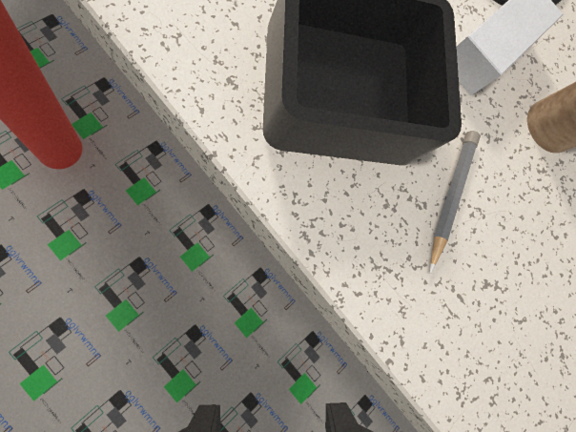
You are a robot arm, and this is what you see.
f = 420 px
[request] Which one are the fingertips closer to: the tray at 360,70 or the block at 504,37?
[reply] tray
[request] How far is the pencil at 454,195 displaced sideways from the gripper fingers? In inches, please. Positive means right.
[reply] 3.9
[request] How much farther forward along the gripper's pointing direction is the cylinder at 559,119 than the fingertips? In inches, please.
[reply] 4.2
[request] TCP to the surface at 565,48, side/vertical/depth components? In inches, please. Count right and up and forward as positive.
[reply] 8.0, 6.3, 6.2
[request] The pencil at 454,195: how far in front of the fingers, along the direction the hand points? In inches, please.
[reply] 3.4
